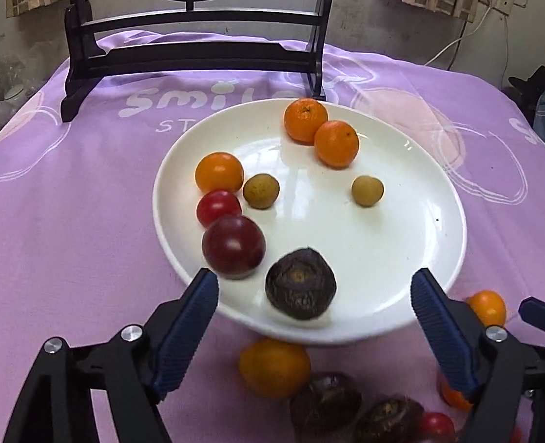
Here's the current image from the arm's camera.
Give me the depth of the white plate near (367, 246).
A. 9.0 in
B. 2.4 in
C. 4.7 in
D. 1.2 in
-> A.
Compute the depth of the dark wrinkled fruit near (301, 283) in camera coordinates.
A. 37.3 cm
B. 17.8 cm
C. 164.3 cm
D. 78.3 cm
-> B.
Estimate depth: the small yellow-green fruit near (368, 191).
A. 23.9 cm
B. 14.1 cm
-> A.
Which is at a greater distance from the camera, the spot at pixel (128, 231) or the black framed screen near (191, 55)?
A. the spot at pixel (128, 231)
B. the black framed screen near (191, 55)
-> B.
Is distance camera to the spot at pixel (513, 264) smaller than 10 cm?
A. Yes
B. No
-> B.
